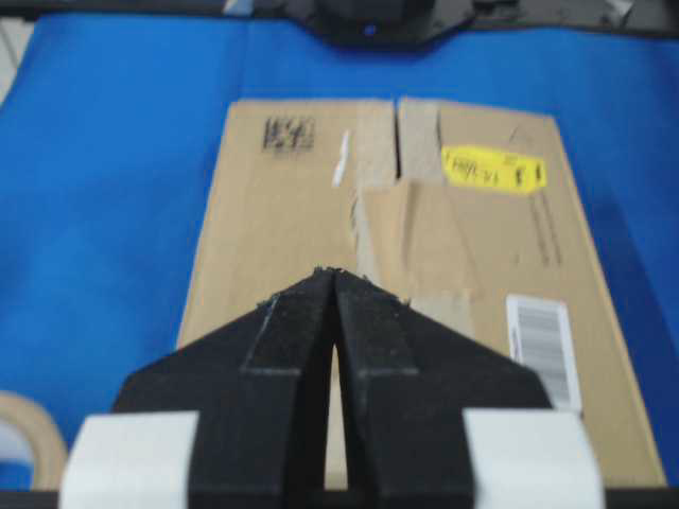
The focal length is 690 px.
<question>Depth estimate for the point at (606, 130), please.</question>
<answer>61.0 centimetres</answer>
<question>Estimate the camera's range to the point at (233, 297).</question>
<answer>33.4 centimetres</answer>
<question>What is the distance between the point at (547, 111) and the point at (606, 130), measured point to point?</question>
<answer>5.3 centimetres</answer>
<question>In this picture, how far from the camera is the point at (631, 308)?</question>
<answer>47.7 centimetres</answer>
<question>Depth difference? the point at (18, 348) vs. the point at (457, 488).</question>
<answer>35.3 centimetres</answer>
<question>So how far away from us is the point at (547, 111) in this picture?</question>
<answer>62.4 centimetres</answer>
<question>Report the depth value at the point at (369, 333).</question>
<answer>11.3 centimetres</answer>
<question>What's the length of the vector from the point at (631, 308) to the point at (369, 333)?</question>
<answer>41.6 centimetres</answer>
